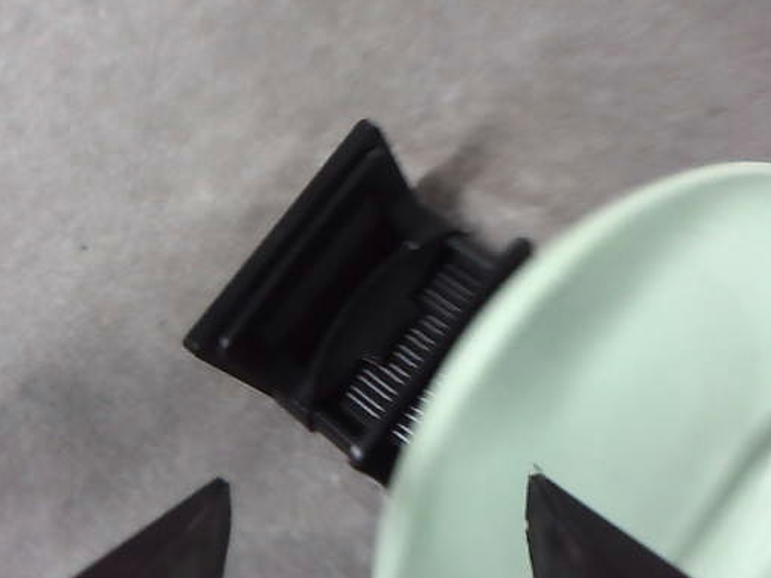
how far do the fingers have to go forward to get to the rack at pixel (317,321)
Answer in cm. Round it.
Approx. 18 centimetres
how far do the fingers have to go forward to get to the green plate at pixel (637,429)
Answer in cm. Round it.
Approx. 9 centimetres
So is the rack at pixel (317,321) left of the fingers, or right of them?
Left
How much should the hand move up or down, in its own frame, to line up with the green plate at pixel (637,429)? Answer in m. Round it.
0.04 metres down
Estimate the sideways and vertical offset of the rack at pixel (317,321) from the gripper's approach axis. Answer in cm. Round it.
3 centimetres to the left / 3 centimetres down
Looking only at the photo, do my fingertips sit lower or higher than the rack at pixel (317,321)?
Lower
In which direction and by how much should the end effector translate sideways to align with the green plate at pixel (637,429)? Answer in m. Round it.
0.08 metres to the right
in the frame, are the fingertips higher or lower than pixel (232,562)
Higher
